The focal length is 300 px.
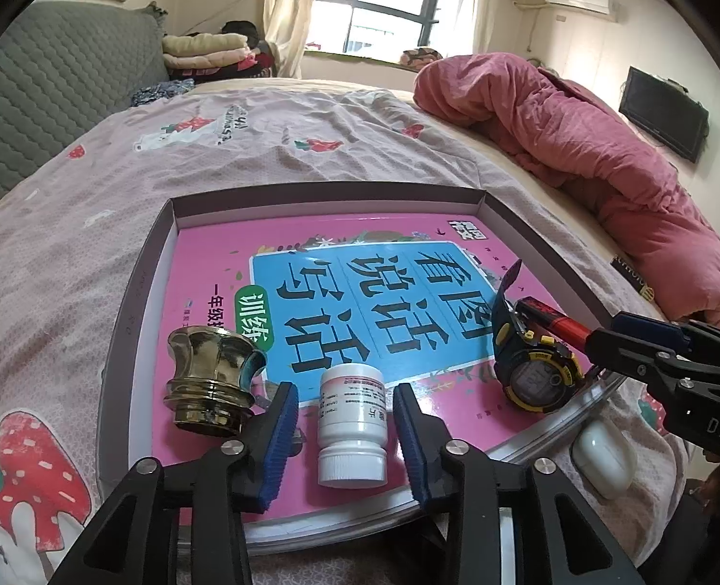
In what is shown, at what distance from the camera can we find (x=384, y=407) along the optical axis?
0.358ft

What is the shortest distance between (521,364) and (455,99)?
912mm

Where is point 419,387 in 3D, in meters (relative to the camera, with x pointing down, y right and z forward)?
(0.047, 0.030, 0.141)

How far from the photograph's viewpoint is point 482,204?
29.3 centimetres

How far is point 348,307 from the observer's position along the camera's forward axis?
174 mm

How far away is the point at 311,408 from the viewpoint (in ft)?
0.410

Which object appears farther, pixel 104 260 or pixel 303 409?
pixel 104 260

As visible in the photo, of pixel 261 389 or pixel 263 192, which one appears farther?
pixel 263 192

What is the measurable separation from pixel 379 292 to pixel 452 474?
129 millimetres

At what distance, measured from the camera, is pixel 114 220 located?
20.3 cm

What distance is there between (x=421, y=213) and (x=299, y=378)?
0.206 m

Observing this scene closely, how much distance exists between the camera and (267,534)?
0.265ft

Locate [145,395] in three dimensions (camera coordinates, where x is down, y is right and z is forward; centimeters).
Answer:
(4.7, -10.1, 10.6)

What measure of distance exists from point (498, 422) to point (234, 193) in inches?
9.36

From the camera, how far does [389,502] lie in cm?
9.9

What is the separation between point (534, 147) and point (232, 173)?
698 mm

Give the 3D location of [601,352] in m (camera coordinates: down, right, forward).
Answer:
(0.028, 0.124, 0.113)

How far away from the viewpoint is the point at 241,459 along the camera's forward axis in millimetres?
67

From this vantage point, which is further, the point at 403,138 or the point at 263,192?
the point at 403,138

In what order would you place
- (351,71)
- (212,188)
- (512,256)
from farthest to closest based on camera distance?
(351,71) > (212,188) > (512,256)

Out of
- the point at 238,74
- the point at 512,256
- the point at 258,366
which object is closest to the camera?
the point at 258,366

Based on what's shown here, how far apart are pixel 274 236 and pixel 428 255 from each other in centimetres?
12.0

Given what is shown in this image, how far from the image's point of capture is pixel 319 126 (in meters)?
0.466
